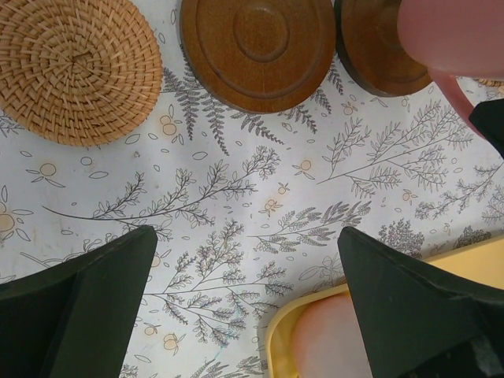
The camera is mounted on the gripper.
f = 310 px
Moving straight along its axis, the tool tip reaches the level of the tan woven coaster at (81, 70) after 8.8cm.
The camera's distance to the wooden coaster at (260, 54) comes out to 20.9cm.
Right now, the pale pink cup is 15.3cm from the gripper tips.
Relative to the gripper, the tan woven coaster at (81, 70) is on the left.
